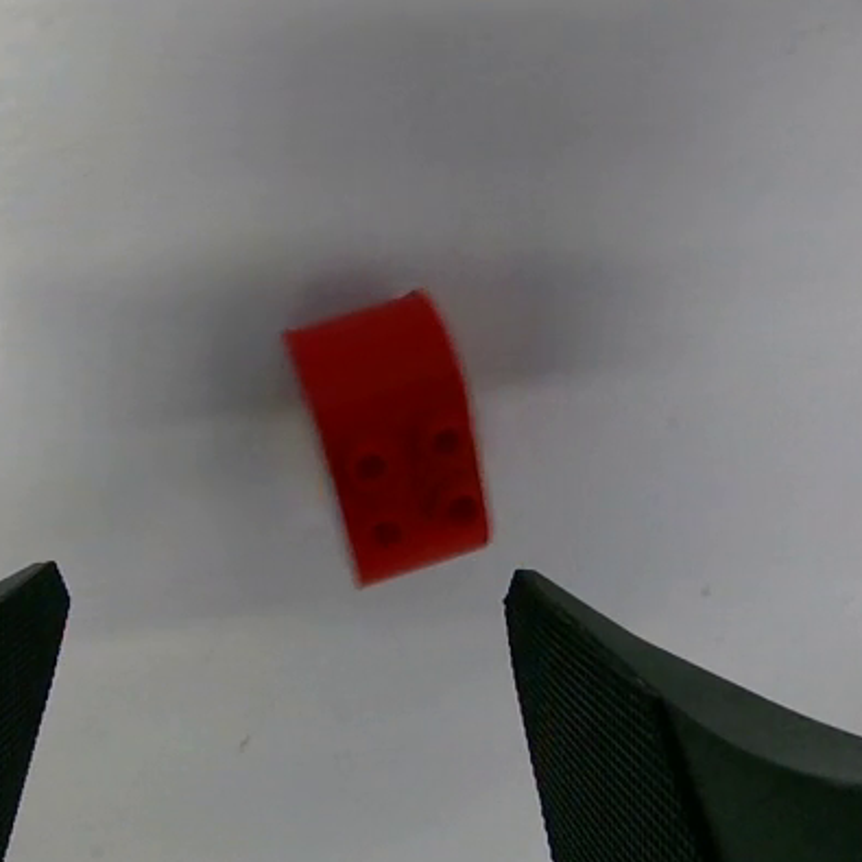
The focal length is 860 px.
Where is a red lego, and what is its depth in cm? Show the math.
Position in the image: (378, 365)
Endpoints: (360, 311), (434, 562)
Span in pixels = √((434 - 360)² + (562 - 311)²) = 262 px
Physical span ≈ 5.6 cm
Distance = focal length · physical span / span in pixels = 860 · 5.6 / 262 = 18.4 cm
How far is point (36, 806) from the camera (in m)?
0.25
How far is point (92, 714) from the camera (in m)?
0.24
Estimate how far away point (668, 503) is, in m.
0.24
